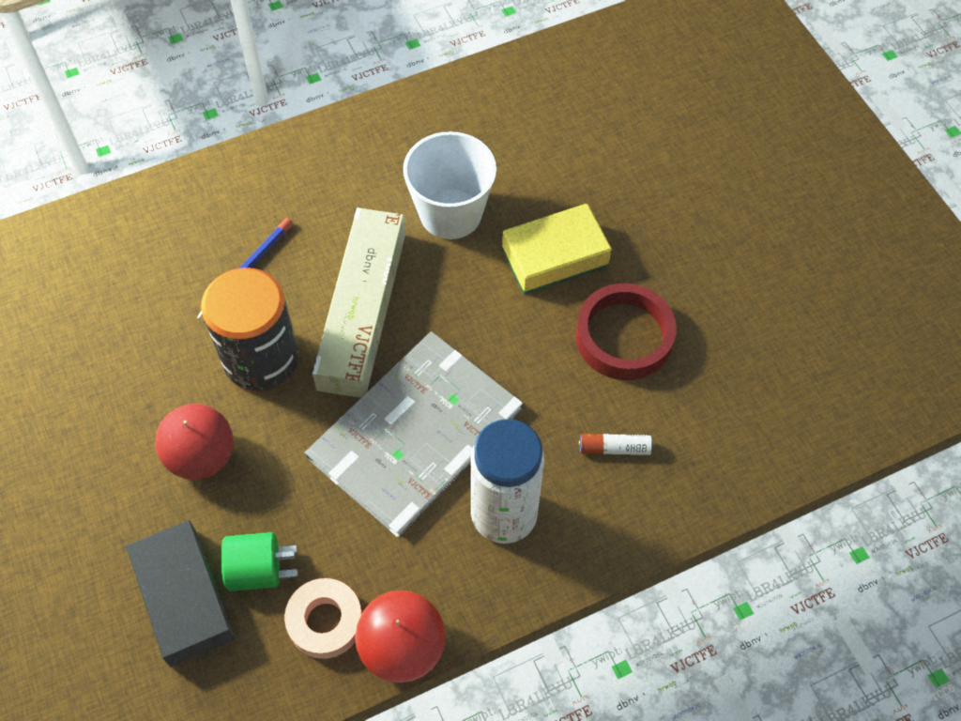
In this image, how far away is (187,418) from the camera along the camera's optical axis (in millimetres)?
1065

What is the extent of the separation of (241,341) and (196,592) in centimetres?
22.1

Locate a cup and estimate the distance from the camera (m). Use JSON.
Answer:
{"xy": [449, 181], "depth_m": 1.250}

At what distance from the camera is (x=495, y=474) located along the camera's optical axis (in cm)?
95.1

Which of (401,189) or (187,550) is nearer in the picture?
(187,550)

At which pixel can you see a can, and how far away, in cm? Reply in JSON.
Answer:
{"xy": [251, 329], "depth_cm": 105.4}

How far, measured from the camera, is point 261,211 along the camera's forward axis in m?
1.25

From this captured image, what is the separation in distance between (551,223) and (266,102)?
4.517 ft

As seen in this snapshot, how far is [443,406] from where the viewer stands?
1127 millimetres

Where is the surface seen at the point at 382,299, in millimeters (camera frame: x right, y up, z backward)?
(-95, 58, -1155)

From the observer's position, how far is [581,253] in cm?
118.5

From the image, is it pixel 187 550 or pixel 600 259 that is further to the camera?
pixel 600 259

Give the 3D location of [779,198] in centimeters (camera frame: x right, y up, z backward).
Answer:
(31.5, 17.1, -125.9)

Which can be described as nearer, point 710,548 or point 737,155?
point 710,548

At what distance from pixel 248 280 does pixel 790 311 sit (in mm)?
532

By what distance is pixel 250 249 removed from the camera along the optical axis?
122.5 centimetres

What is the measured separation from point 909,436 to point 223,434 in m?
0.64

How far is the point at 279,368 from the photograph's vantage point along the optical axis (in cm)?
112.2

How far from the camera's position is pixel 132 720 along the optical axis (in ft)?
3.28
